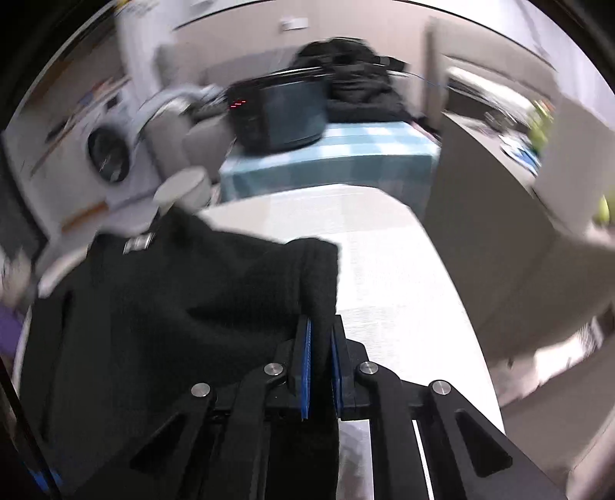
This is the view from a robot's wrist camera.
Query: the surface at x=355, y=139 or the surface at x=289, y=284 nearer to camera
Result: The surface at x=289, y=284 sits closer.
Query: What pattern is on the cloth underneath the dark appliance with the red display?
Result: It has a blue and white checked pattern.
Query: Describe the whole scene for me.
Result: A black garment is spread over a white table, with the dark jaws of a gripper reaching in from the bottom of the view. Behind it, a dark appliance with a red display sits on a cloth-covered surface next to a pile of black fabric. A white front-loading machine with a round door stands at the back left, and there is grey furniture on the right.
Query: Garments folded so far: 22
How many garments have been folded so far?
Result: So far, 22 garments have been folded.
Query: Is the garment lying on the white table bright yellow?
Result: No, the garment on the table is black.
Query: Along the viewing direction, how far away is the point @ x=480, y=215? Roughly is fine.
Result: Somewhere near 12 in.
